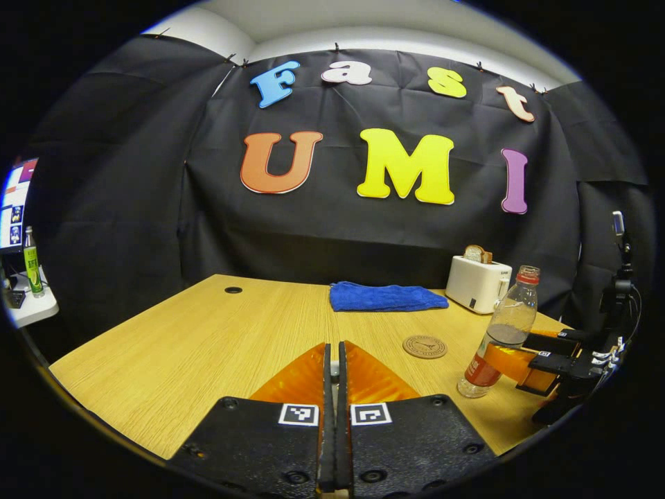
| Distance (the folded blue cloth at pixel [384, 296], the round coaster at pixel [424, 346]) | 0.230 m |
| range to the folded blue cloth at pixel [384, 296] | 0.573 m |
| depth separation the round coaster at pixel [424, 346] to the spot at [305, 329] | 0.063 m |
| the spot at [251, 282] z-depth | 0.686 m |
| depth reading for the spot at [154, 214] | 0.614 m |
